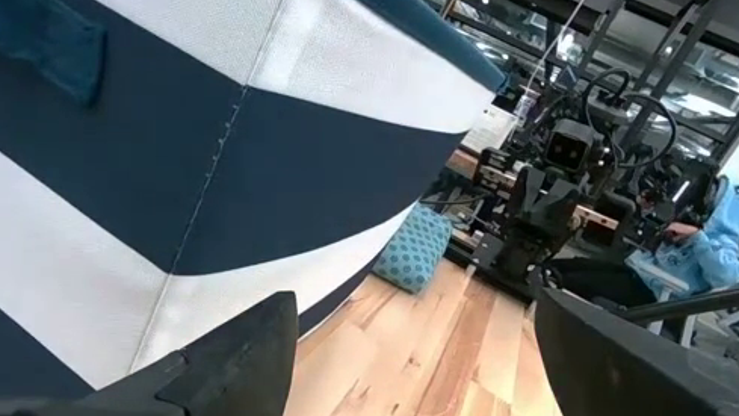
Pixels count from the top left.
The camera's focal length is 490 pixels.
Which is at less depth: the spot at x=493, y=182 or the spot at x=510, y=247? spot at x=493, y=182
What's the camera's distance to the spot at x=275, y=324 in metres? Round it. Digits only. 0.09
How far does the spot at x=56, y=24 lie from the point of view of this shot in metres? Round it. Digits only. 0.14
